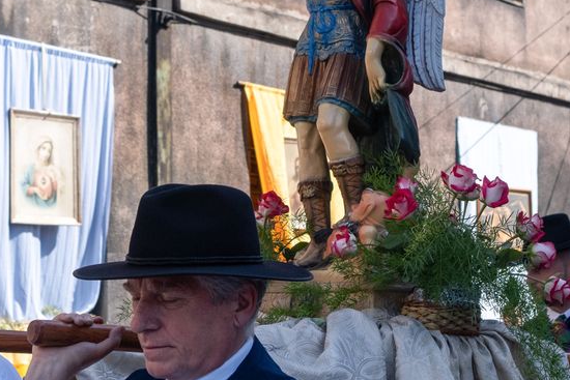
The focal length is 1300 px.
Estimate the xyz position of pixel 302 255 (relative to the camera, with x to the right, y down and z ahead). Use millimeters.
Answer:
(58, 219, 4360)

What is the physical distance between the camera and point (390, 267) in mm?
3742

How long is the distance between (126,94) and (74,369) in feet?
26.1

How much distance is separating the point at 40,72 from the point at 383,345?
6.62 m

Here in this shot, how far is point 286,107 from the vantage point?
459cm

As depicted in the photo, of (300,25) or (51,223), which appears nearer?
(51,223)

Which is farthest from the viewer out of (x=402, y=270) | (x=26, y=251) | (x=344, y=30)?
(x=26, y=251)

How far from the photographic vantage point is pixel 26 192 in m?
9.64

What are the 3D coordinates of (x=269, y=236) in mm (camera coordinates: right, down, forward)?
(-50, 157, 4369)

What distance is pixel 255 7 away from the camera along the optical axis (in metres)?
11.5

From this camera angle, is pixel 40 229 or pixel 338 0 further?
pixel 40 229

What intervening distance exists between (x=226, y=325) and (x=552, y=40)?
1363cm

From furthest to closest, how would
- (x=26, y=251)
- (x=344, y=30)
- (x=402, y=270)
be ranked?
(x=26, y=251), (x=344, y=30), (x=402, y=270)

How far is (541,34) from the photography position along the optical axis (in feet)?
50.4

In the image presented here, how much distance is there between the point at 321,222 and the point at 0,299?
536 cm

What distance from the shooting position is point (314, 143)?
459cm

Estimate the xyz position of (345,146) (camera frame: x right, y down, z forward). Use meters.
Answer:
(0.20, -0.15, 4.39)

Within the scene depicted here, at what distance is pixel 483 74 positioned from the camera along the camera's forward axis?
46.4 feet

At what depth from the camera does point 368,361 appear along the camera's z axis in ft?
11.4

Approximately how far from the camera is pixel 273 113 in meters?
11.5

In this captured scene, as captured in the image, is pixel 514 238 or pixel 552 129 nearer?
pixel 514 238

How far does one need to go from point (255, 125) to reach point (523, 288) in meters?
7.56

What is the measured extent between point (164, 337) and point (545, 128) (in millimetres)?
13318
